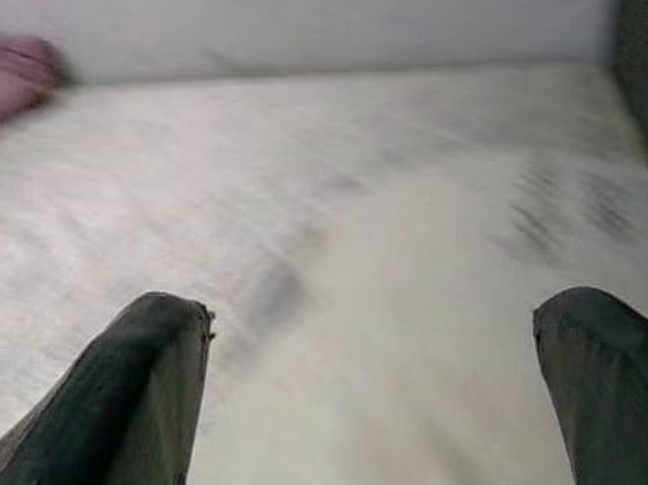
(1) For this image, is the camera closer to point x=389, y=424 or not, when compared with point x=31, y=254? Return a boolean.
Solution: true
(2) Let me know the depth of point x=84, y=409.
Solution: 6.5 centimetres
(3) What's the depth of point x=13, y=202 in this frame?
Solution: 94.7 centimetres
